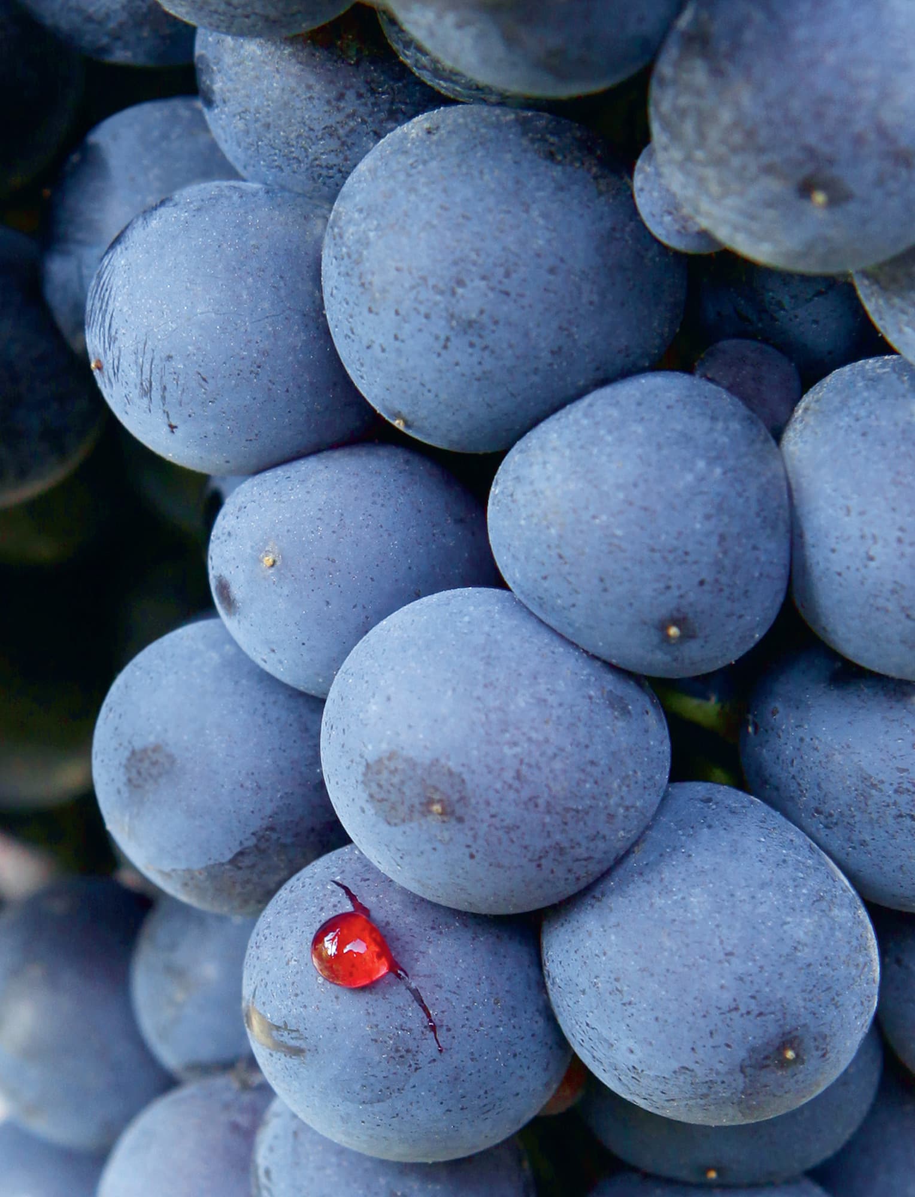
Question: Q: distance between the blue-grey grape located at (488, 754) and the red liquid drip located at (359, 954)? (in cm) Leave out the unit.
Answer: 1.2

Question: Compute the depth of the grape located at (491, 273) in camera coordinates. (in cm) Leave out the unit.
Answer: 6.3

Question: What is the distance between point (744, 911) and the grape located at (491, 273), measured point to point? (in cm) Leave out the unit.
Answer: 2.9

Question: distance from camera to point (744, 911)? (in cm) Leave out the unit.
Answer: 6.5

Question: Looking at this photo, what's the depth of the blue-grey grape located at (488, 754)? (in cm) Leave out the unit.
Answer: 6.3

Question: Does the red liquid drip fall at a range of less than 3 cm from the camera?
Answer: no

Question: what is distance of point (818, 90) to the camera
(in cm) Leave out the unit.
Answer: 5.4

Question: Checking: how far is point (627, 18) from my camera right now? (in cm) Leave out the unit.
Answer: 5.6

